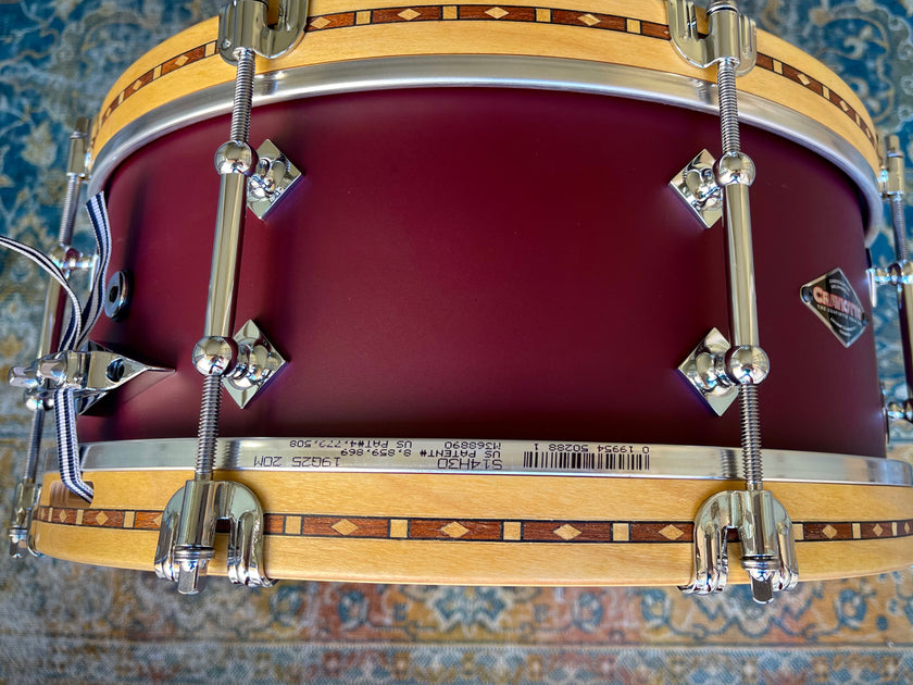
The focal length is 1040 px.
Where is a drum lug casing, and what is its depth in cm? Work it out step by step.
Position in the image: (270, 179)
Edges: (258, 219), (277, 147)
Size in pixels = √((277 - 258)² + (219 - 147)²) = 74 px
Actual size ≈ 3.3 cm
Depth = focal length × actual size / size in pixels = 1040 × 3.3 / 74 = 46.4 cm
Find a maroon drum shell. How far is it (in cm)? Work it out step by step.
Position in the image: (487, 277)
Edges: (112, 261), (867, 294)
Size in pixels = √((867 - 112)² + (294 - 261)²) = 756 px
Actual size ≈ 32.9 cm
Depth = focal length × actual size / size in pixels = 1040 × 32.9 / 756 = 45.3 cm
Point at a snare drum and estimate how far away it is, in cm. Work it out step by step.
Position in the image: (489, 300)
Edges: (111, 268), (861, 313)
Size in pixels = √((861 - 111)² + (313 - 268)²) = 751 px
Actual size ≈ 32.7 cm
Depth = focal length × actual size / size in pixels = 1040 × 32.7 / 751 = 45.3 cm
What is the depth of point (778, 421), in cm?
46.2
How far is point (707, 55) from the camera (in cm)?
46.4
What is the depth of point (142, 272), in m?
0.506
